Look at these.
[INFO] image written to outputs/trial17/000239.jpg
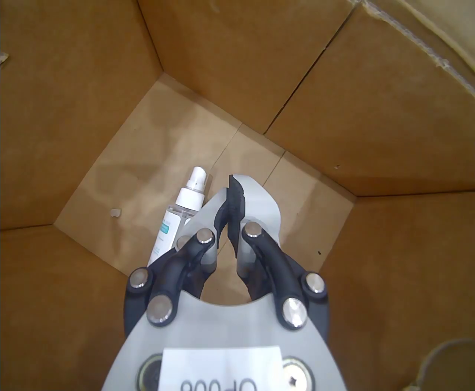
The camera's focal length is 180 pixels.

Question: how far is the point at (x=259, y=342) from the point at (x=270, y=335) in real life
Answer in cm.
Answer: 0.4cm

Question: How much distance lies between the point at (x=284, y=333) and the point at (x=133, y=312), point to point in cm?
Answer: 5.3cm

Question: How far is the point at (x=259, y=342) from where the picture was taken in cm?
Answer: 5.5cm

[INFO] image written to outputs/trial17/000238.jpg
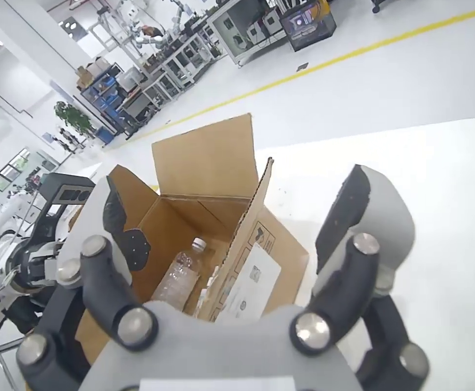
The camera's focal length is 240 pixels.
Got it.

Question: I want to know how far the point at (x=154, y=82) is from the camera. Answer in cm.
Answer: 478.2cm

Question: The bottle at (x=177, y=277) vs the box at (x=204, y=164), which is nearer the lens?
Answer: the box

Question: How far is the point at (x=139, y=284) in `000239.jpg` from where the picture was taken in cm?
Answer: 6.5cm

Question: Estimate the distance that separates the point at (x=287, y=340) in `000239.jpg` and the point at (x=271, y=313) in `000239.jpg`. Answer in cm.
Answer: 0.9cm

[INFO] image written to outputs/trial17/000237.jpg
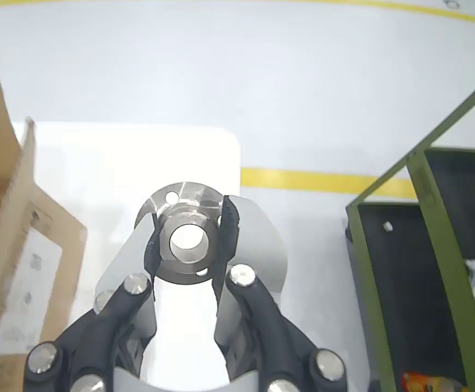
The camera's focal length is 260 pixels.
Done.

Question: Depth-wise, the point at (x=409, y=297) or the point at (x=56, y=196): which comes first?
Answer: the point at (x=56, y=196)

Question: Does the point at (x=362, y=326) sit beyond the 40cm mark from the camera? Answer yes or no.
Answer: yes

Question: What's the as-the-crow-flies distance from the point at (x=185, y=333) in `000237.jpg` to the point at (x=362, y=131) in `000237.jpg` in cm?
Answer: 135.2cm

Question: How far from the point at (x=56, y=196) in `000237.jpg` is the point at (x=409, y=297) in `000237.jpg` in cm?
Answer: 104.2cm

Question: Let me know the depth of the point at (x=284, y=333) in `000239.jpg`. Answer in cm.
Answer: 5.7cm

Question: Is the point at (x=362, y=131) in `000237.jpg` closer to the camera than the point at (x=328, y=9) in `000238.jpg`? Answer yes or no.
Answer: yes

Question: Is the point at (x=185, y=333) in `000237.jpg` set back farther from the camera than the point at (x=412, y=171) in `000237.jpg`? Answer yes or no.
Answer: no

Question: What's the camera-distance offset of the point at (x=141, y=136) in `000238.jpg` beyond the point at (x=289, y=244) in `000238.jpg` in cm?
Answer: 429.0cm

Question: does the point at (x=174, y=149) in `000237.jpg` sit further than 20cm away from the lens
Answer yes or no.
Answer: yes

